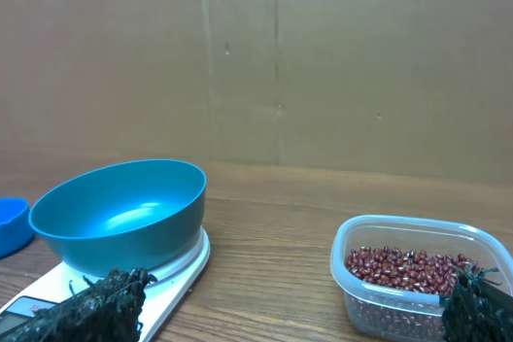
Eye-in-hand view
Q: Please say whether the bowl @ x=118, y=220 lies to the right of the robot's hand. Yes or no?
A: No.
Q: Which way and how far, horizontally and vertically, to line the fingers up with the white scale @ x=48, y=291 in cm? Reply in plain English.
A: Shift 25.3 centimetres to the left and 16.8 centimetres down.
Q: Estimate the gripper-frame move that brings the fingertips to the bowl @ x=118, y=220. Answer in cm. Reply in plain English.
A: Using the gripper's own axes, the move from the fingertips to the bowl @ x=118, y=220 is 22.9 centimetres to the left, 14.5 centimetres down and 25.9 centimetres forward.
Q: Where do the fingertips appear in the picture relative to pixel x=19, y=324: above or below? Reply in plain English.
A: The fingertips appear above pixel x=19, y=324 in the picture.
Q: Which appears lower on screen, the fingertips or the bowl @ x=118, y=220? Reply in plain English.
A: The fingertips are lower in the 2D image.
